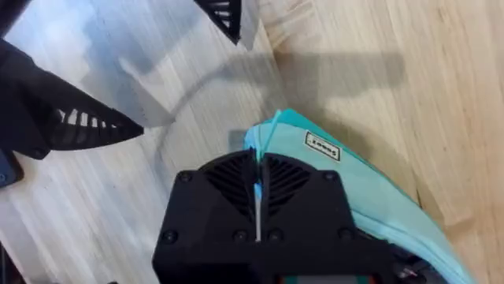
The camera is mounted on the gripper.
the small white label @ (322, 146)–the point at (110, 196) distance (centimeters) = 23
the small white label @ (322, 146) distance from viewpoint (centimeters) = 23
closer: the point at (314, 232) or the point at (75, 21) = point at (314, 232)
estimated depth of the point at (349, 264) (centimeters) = 10
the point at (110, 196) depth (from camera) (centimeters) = 31
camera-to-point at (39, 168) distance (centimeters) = 31
